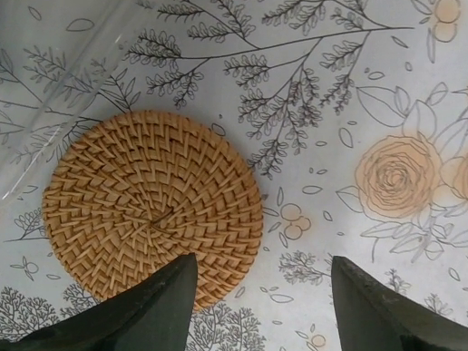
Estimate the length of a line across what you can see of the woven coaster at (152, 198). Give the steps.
True size ≈ 9.8 cm
Edge pixels: (44, 197), (261, 219)
Size in pixels = √((261 - 44)² + (219 - 197)²) = 218 px
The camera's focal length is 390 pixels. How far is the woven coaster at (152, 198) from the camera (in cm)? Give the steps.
Distance from the camera = focal length · true size / size in pixels = 390 · 9.8 / 218 = 17.5 cm
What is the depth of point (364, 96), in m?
0.169
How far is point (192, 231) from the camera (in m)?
0.180
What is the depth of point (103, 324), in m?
0.081
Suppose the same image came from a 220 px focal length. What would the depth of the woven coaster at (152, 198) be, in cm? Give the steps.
Distance from the camera = focal length · true size / size in pixels = 220 · 9.8 / 218 = 9.9 cm
